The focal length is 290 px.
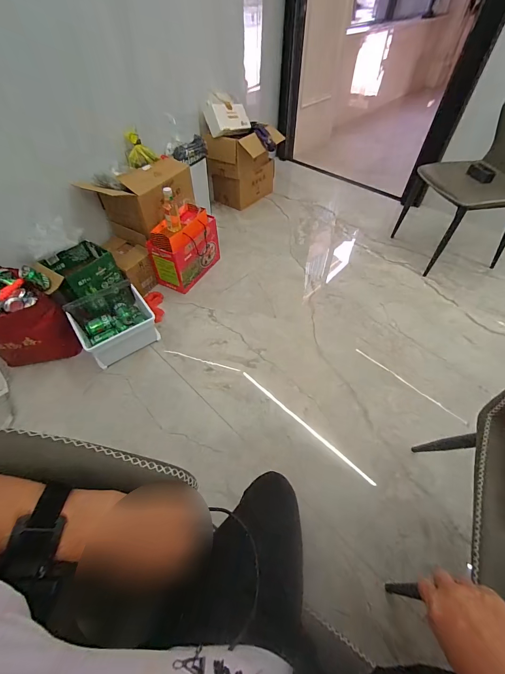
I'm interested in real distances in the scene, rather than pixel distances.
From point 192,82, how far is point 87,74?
67.4cm

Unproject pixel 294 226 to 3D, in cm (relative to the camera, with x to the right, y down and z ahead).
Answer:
(30.8, -79.8, 208.3)

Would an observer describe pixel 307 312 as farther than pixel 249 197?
No

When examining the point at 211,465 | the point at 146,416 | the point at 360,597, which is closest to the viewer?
the point at 360,597

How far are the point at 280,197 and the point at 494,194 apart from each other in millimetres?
1400

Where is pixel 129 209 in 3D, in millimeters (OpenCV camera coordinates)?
(-591, -608, 1374)

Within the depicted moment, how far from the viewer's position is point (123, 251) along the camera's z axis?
1.502 meters

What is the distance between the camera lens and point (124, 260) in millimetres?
1504

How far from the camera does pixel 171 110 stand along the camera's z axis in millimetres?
1715

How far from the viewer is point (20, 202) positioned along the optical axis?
1134 millimetres

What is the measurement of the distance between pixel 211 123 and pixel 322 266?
1.148 metres

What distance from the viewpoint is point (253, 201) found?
2296mm

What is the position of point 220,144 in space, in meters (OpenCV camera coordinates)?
(-0.208, -1.262, 1.880)

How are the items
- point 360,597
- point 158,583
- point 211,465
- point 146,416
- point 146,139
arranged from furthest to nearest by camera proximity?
1. point 146,139
2. point 146,416
3. point 211,465
4. point 360,597
5. point 158,583

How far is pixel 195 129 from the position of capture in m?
1.875

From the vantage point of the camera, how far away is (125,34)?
4.690 ft

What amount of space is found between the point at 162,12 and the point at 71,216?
1.222 m

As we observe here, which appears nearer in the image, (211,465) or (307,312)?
(211,465)

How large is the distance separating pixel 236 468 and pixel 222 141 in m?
1.943

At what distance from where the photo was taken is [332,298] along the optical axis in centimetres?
162.1

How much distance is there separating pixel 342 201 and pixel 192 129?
1269mm

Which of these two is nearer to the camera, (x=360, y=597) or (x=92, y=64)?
(x=360, y=597)

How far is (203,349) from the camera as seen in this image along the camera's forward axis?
1401 mm
